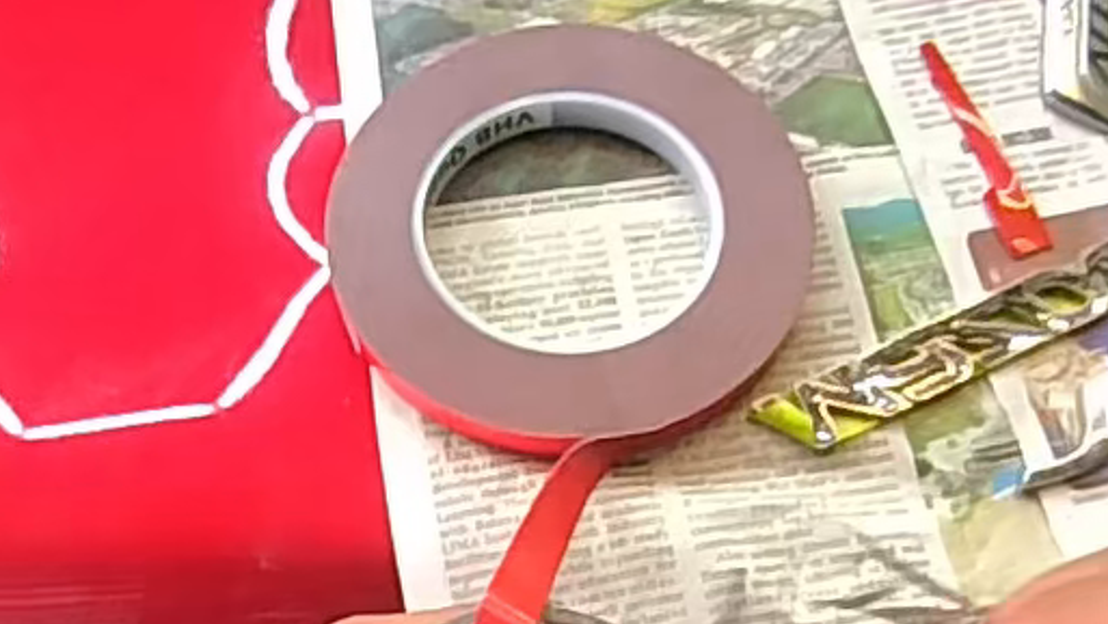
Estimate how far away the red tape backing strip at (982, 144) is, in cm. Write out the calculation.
Endpoints: (920, 45), (1040, 256)
Actual span ≈ 6.8 cm
Apparent span = √((1040 − 920)² + (256 − 45)²) = 243 px
Focal length ≈ 1270 px
Distance from the camera = focal length × actual span / apparent span = 1270 × 6.8 / 243 = 35.5 cm
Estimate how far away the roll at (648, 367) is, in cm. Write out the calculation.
Endpoints: (326, 240), (815, 240)
Actual span ≈ 13.0 cm
Apparent span = 815 − 326 = 489 px
Distance from the camera = focal length × actual span / apparent span = 1270 × 13.0 / 489 = 33.8 cm
